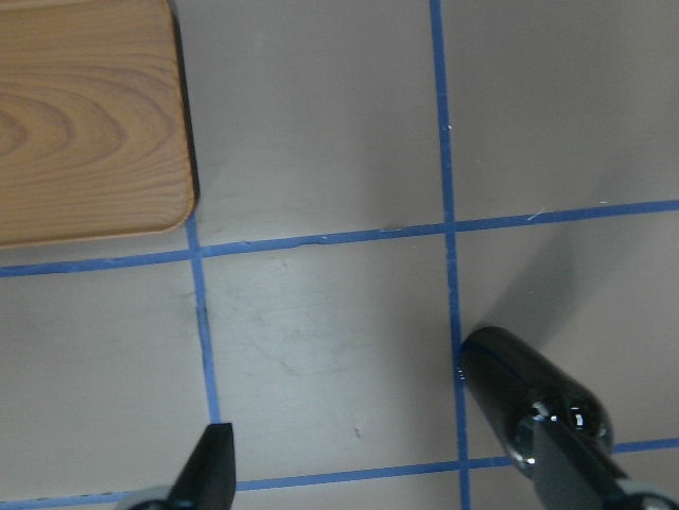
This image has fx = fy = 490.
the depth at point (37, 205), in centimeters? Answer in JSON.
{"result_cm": 45.5}
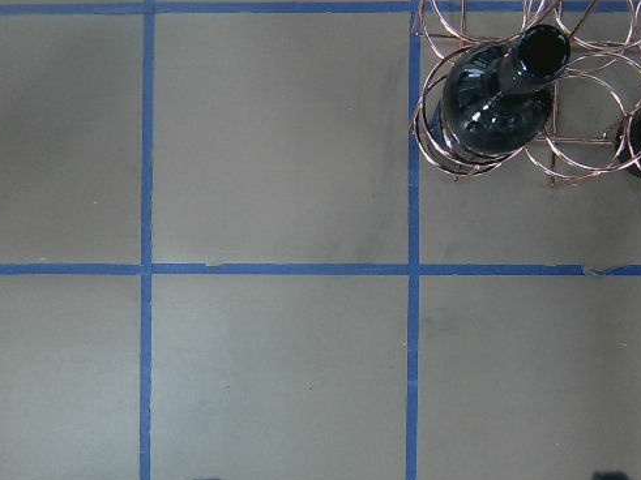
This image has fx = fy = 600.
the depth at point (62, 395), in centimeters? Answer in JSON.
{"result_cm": 56.7}
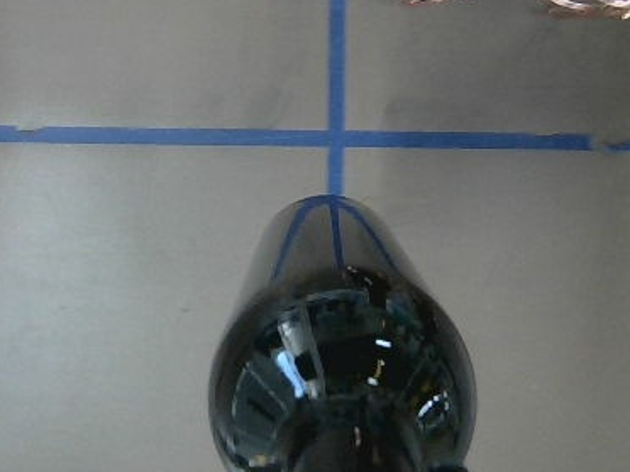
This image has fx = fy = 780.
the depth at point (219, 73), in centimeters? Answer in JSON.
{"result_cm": 45.7}
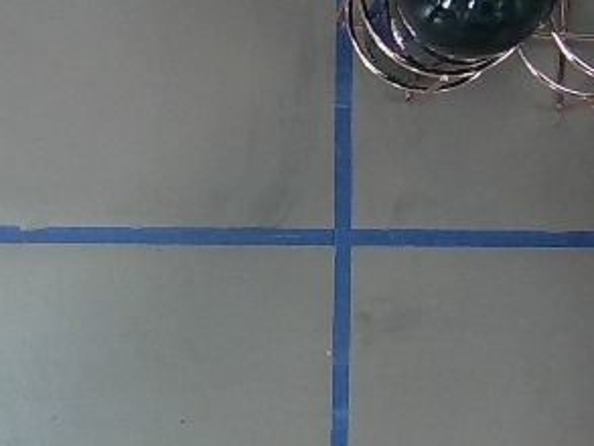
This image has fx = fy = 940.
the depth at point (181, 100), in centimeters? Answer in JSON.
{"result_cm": 54.7}
